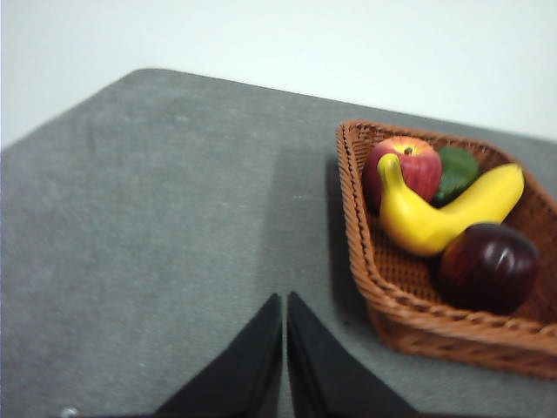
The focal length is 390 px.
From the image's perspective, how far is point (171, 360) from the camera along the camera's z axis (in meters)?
0.228

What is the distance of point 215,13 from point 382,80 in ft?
0.968

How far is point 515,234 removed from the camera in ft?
0.894

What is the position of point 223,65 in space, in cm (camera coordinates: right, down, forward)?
(-10.5, -24.3, 67.0)

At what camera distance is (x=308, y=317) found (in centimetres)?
10.3

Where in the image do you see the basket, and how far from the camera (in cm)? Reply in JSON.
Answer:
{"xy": [391, 296], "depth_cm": 21.6}

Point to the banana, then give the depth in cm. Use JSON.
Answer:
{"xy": [435, 217], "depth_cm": 30.7}

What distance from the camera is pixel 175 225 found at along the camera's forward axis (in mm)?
330

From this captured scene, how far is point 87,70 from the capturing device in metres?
0.678

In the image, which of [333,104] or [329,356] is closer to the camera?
[329,356]

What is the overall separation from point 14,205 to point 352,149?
29.0 cm

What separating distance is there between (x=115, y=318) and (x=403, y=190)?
0.702ft

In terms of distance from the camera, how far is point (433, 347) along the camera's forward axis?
24.4 centimetres

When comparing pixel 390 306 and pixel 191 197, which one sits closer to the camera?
pixel 390 306

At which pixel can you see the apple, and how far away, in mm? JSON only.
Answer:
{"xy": [409, 165], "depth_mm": 341}

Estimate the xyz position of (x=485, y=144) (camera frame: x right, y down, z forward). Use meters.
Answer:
(0.222, -0.072, 0.442)

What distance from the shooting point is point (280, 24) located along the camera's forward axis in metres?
0.633

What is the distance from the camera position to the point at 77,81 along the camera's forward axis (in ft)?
2.262

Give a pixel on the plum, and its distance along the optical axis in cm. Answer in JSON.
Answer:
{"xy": [489, 266], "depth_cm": 25.7}

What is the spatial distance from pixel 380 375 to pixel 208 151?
11.94 inches

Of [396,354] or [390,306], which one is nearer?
[390,306]
